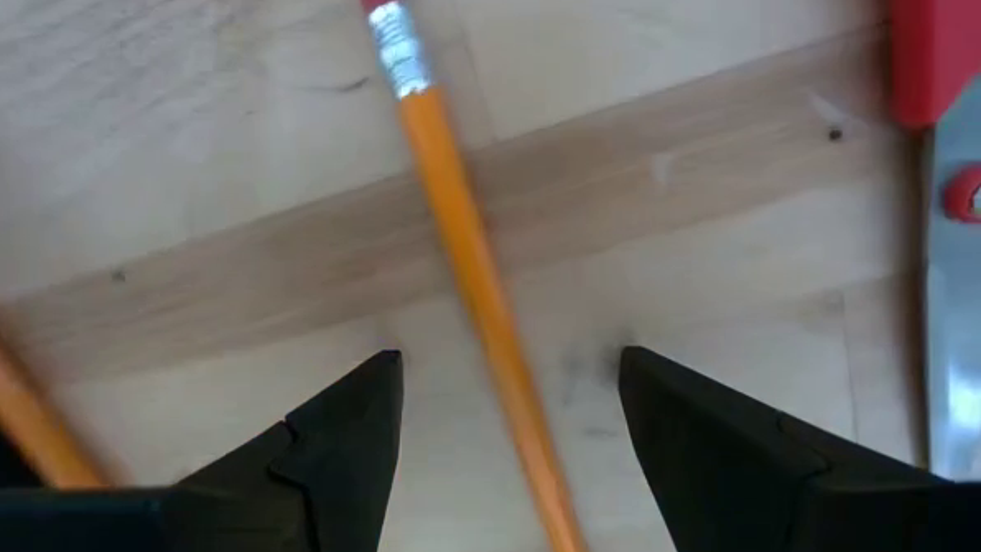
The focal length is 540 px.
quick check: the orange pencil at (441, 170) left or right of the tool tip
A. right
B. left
B.
